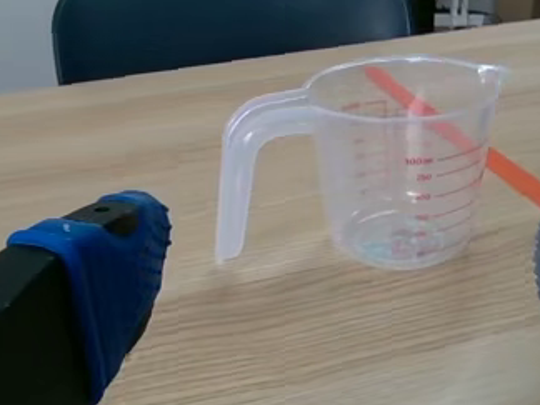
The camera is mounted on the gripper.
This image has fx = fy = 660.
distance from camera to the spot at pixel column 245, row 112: 0.313 meters
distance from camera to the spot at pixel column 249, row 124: 0.307 meters
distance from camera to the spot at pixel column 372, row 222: 0.314 meters
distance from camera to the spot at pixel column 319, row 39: 0.830 meters
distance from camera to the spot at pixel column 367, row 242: 0.323 meters
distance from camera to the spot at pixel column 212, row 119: 0.535 meters
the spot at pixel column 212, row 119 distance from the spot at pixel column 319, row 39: 0.343 meters
